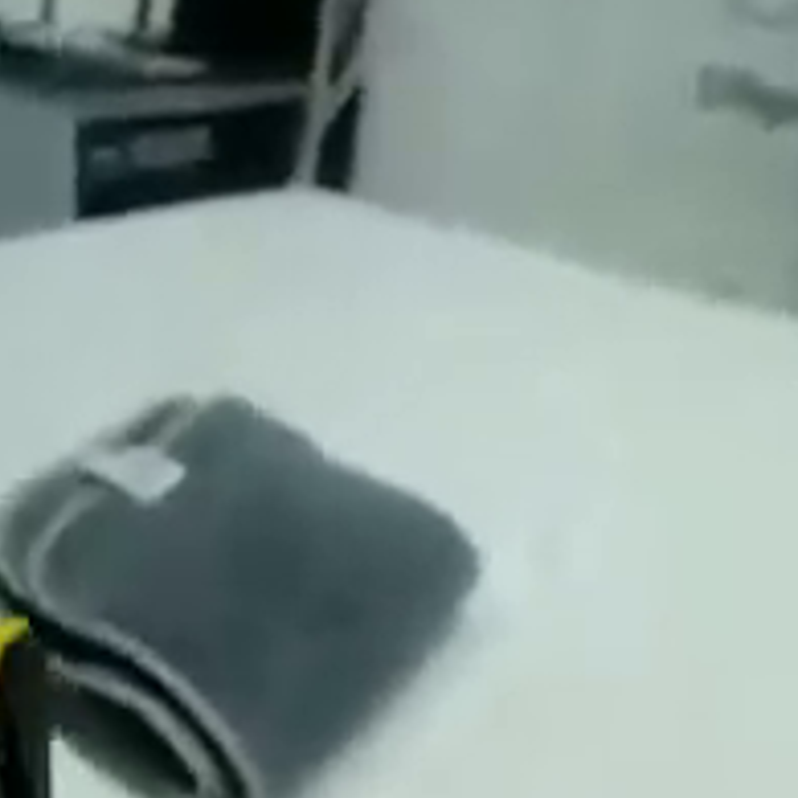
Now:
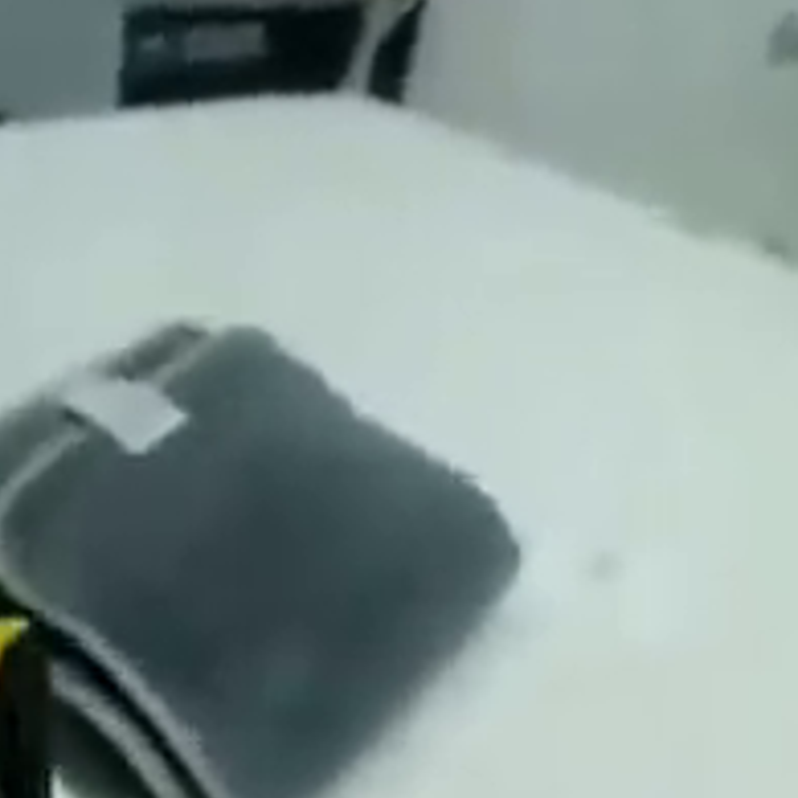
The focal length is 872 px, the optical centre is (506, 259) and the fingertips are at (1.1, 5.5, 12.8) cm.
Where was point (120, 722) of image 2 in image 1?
[156, 706]
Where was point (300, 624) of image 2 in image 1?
[301, 627]
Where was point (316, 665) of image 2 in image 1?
[317, 661]
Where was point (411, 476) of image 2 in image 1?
[385, 507]
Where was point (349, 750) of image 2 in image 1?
[352, 731]
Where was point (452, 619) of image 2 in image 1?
[434, 621]
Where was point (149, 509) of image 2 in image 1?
[162, 545]
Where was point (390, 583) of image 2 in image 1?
[376, 592]
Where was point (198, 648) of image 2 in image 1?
[218, 648]
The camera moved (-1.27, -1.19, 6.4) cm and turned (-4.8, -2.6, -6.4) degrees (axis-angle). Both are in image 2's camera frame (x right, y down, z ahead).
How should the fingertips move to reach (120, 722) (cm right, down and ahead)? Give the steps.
Same point in image 1: (156, 706)
Lens distortion: significant, but it mostly cancels in the depth
Without the rotation = (156, 706) rotated by (4.8, 2.6, 6.4) degrees = (172, 574)
Parallax in y = 574 - 722 = -148 px
Pixels from centre = 574 - 259 = 315 px
Depth = (focal length * move down - pixels from centre * move ahead) / parallax = (872 * (-1.19) - 315 * 6.4) / (-148) = (-1037.68 - 2016) / (-148) = -3053.68 / (-148) = 20.6 cm
Right of the camera: about -11.0 cm
Down from the camera: about 13.2 cm
Offset = (right, down, depth) - fingertips = (-11.0, 13.2, 20.6) - (1.1, 5.5, 12.8) = (-12.1, 7.7, 7.8) cm
Between the fingers? no
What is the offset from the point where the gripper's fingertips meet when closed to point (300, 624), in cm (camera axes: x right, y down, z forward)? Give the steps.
Same point in image 1: (301, 627)
Lens distortion: significant, but it mostly cancels in the depth
Without the rotation = (301, 627) rotated by (4.8, 2.6, 6.4) degrees = (314, 519)
Parallax in y = 519 - 624 = -105 px
Pixels from centre = 519 - 259 = 260 px
Depth = (focal length * move down - pixels from centre * move ahead) / parallax = (872 * (-1.19) - 260 * 6.4) / (-105) = (-1037.68 - 1664) / (-105) = -2701.68 / (-105) = 25.7 cm
Right of the camera: about -6.6 cm
Down from the camera: about 11.7 cm
Offset = (right, down, depth) - fingertips = (-6.6, 11.7, 25.7) - (1.1, 5.5, 12.8) = (-7.7, 6.2, 12.9) cm
Between the fingers? no
